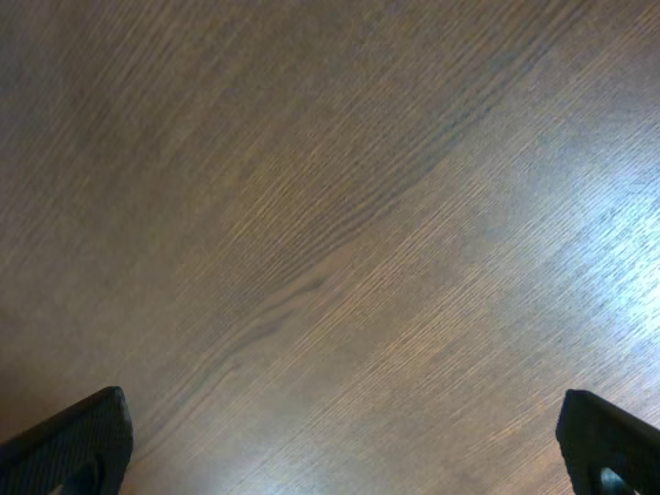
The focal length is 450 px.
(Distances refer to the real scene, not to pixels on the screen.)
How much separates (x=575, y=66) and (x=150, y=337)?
0.348 metres

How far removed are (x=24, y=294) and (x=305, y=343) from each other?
219mm

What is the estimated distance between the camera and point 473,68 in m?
0.270

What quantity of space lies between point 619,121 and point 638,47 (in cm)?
4.3

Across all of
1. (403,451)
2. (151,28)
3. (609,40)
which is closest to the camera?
(609,40)

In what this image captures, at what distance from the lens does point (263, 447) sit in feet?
1.199

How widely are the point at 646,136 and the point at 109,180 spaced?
35.6cm

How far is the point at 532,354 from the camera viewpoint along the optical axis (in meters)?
0.318

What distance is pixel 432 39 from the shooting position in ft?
0.878

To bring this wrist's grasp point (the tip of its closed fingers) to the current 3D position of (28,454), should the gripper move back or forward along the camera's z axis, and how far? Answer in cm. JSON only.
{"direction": "back", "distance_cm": 2.8}

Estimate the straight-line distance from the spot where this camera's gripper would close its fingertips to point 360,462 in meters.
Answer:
0.301

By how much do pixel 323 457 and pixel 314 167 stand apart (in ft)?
0.764

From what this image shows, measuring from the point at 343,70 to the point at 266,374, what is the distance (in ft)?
0.743

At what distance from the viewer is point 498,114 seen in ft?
0.904

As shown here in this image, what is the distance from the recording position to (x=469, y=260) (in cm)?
30.4

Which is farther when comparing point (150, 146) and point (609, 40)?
point (150, 146)

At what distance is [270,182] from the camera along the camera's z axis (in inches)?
11.94

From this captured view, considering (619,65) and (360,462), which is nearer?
(619,65)

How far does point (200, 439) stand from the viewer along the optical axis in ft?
1.212

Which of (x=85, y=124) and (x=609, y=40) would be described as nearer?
(x=609, y=40)

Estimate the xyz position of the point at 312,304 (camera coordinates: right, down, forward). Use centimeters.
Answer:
(-1.2, 4.1, 32.5)

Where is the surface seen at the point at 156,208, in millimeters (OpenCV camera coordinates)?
(-122, -27, 317)

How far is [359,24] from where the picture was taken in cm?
27.0

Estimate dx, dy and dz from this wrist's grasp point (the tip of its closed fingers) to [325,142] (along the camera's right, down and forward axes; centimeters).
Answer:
(-0.7, -10.3, 19.7)

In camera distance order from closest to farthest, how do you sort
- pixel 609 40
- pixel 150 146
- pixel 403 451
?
pixel 609 40 → pixel 150 146 → pixel 403 451

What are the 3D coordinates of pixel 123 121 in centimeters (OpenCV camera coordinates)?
(-13.8, -8.4, 30.2)

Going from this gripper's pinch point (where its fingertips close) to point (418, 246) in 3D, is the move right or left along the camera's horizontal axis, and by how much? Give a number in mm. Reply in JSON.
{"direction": "right", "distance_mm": 57}
